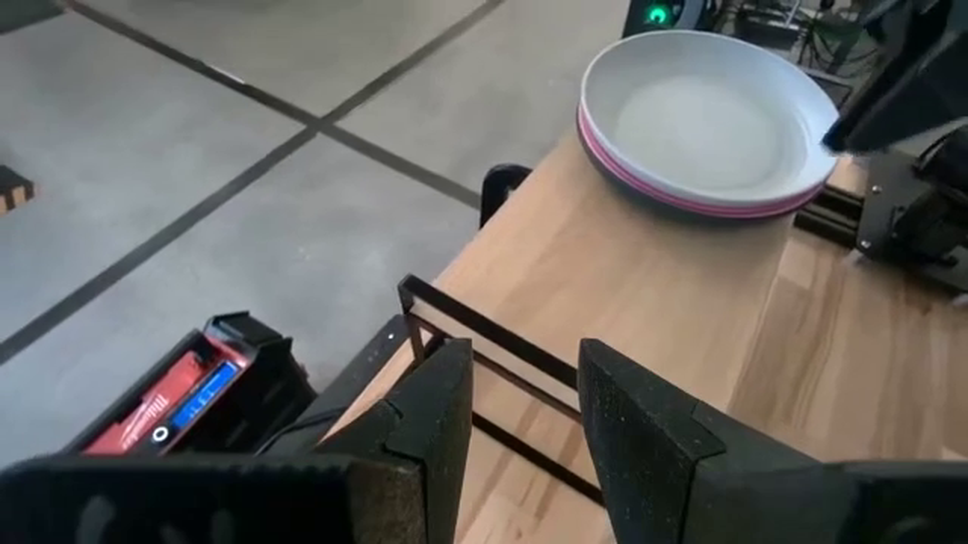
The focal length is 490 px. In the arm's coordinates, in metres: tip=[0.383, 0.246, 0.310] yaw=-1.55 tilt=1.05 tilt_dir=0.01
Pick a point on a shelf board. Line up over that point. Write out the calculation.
Shelf board: pixel (636, 302)
Where the gripper would land: (506, 540)
Error right in the picture ≈ 0.090 m
Error up in the picture ≈ 0.141 m
Picture right, in the arm's axes = (cos(yaw), sin(yaw)) = (cos(-1.55), sin(-1.55)) = (0.021, -1.000)
Picture up, in the arm's axes = (-sin(yaw), cos(yaw)) = (1.000, 0.021)
Move = error right × picture right + error up × picture up = 0.090 × (0.021, -1.000) + 0.141 × (1.000, 0.021) = (0.143, -0.087) m
New position = tip + move = (0.383, 0.246) + (0.143, -0.087) = (0.526, 0.159) m
Distance to move = √(0.143² + (-0.087)²) = 0.167 m
Already lined up (within 0.02 m)? 0.167 ≥ 0.02, so no
